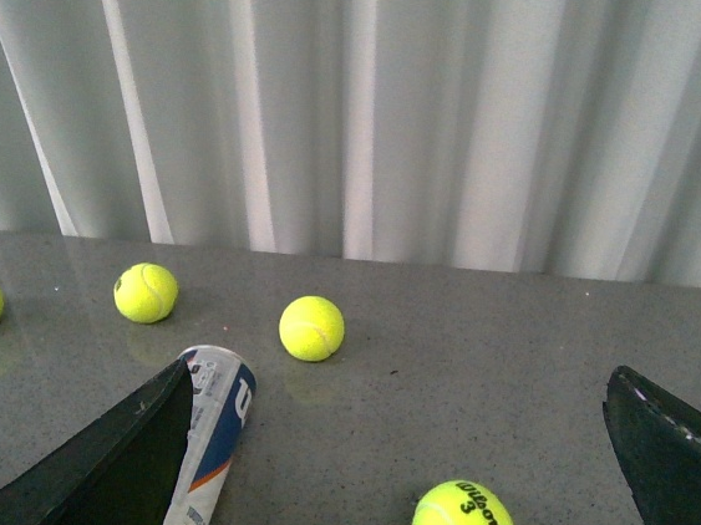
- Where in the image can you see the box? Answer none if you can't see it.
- none
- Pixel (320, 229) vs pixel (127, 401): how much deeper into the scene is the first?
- 65.6 centimeters
